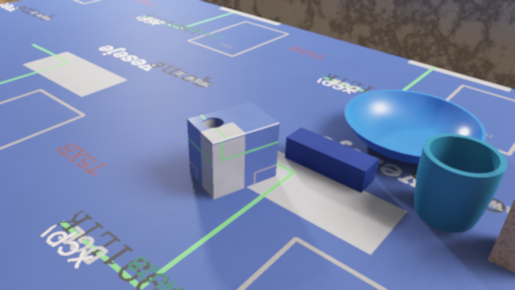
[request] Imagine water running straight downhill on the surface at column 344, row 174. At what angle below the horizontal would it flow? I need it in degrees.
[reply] Roughly 90 degrees
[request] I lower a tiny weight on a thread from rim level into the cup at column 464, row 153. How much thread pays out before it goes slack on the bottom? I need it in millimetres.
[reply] Roughly 54 mm
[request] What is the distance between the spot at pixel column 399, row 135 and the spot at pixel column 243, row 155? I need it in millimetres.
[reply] Roughly 179 mm
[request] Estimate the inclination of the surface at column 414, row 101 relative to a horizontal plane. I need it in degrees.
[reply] Roughly 51 degrees
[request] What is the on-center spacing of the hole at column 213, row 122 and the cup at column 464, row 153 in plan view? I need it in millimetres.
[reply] Roughly 191 mm
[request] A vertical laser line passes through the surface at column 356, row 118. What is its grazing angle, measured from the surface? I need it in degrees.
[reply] Roughly 45 degrees
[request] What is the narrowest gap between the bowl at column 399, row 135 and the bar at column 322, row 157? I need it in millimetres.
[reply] Roughly 13 mm
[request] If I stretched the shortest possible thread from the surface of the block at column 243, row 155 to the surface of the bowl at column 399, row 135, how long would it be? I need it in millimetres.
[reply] Roughly 80 mm
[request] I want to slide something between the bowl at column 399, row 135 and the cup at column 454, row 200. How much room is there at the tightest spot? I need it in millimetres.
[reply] Roughly 9 mm
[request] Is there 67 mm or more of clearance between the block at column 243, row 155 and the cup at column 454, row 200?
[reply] Yes
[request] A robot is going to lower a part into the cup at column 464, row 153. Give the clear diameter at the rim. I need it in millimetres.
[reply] Roughly 49 mm
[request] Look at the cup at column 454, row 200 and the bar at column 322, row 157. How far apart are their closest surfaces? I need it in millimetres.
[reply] Roughly 35 mm
